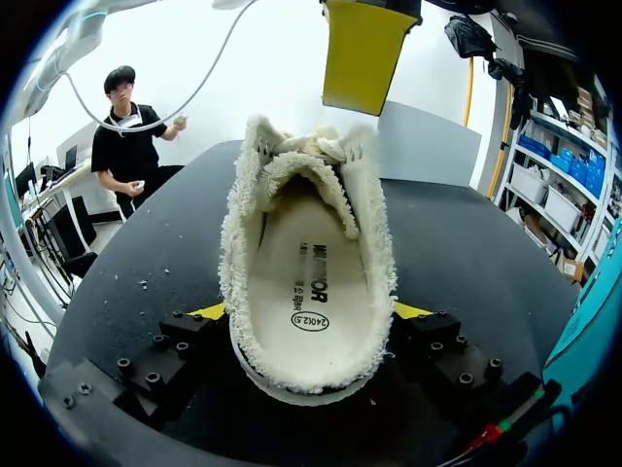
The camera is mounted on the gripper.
(1) Give me the range from the camera to pixel [273, 101].
Solution: 109.4 cm
(2) What's farther from the viewpoint: the tongue at [302, 161] or pixel [408, 334]?
Solution: the tongue at [302, 161]
(3) How far away does the insole at [306, 282] sit from the point where this was shot?
Solution: 10.7 cm
(4) Work out how far pixel [288, 74] is from the camera's viewpoint.
Solution: 99.5 cm
(5) Pixel [183, 225] or pixel [421, 193]: which one is nearer the camera?
Solution: pixel [183, 225]
(6) Please report the distance between the lens and pixel [421, 148].
Solution: 31.7 cm
